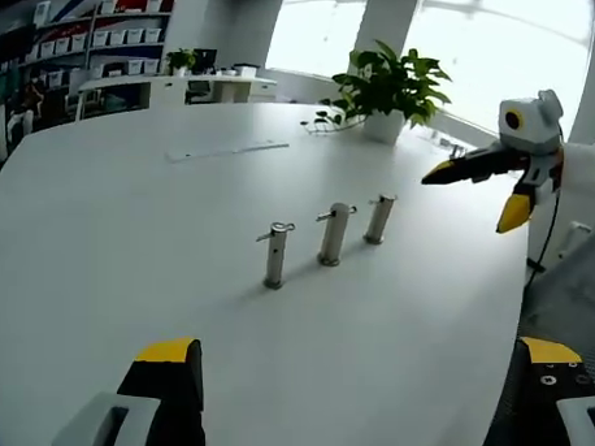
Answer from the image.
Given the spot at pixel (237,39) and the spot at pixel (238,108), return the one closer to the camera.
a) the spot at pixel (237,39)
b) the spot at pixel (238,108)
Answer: b
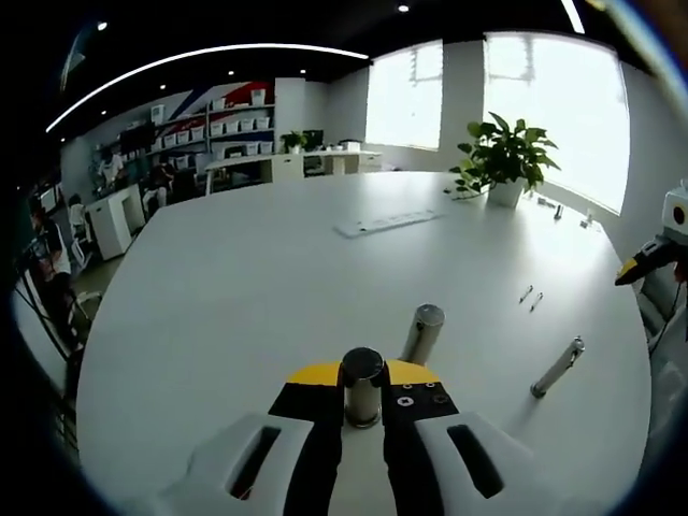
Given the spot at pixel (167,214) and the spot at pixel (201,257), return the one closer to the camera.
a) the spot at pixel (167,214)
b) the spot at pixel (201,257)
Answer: b
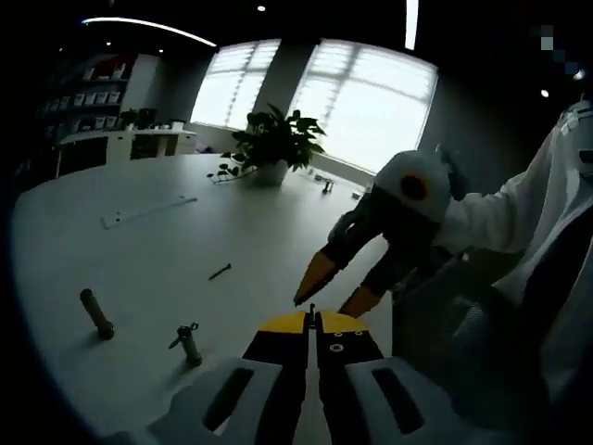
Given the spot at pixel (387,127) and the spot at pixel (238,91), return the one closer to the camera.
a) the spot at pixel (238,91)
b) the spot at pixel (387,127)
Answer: b
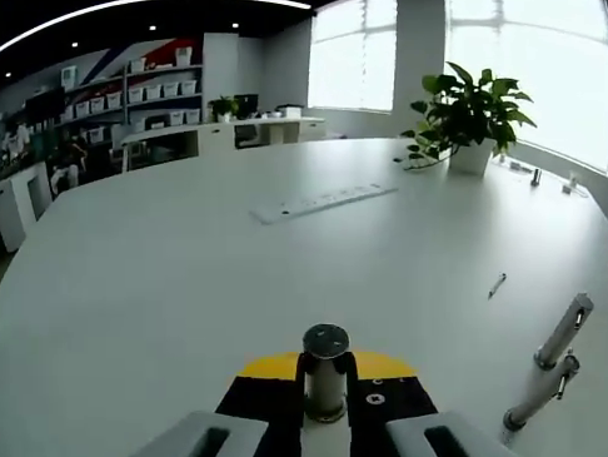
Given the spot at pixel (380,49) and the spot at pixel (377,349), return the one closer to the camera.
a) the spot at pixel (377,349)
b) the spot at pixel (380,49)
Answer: a
